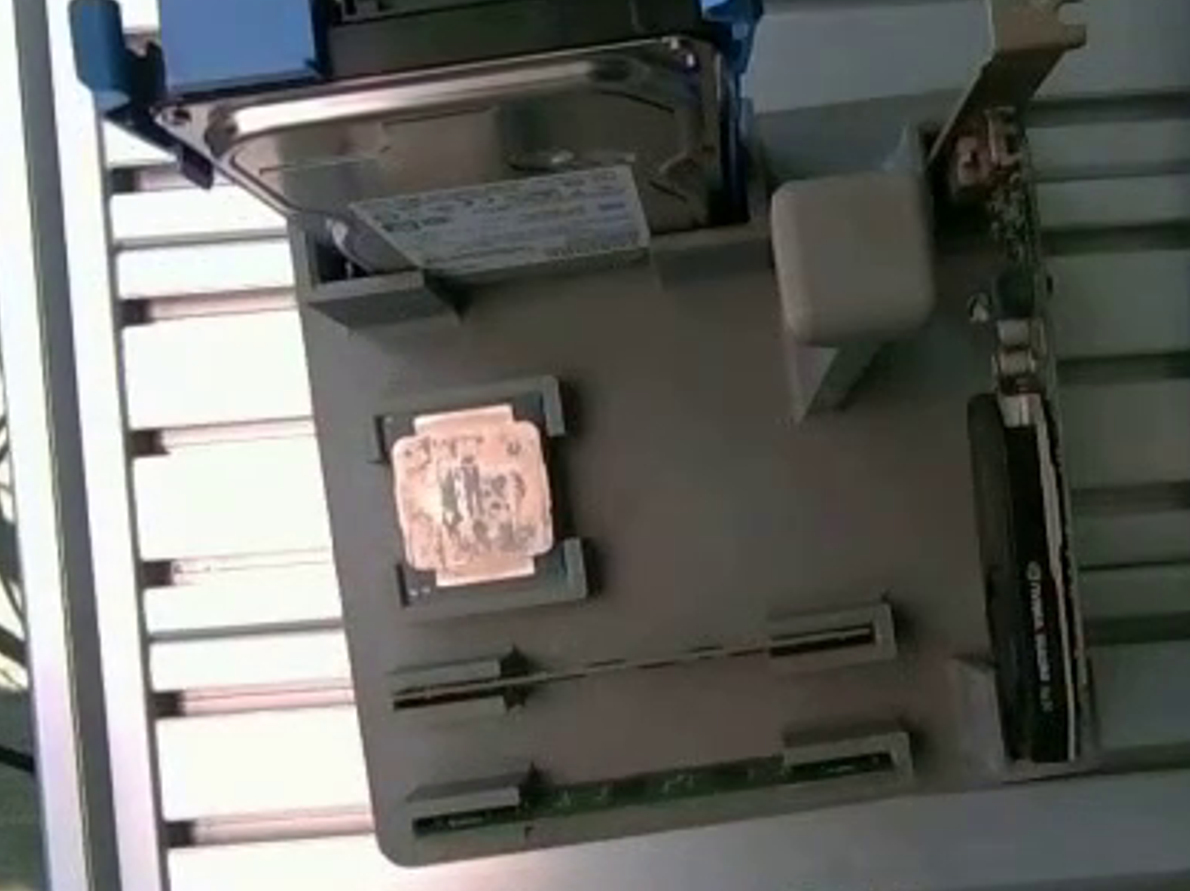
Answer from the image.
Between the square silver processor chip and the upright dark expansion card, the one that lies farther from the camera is the square silver processor chip.
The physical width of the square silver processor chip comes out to 4.3 cm.
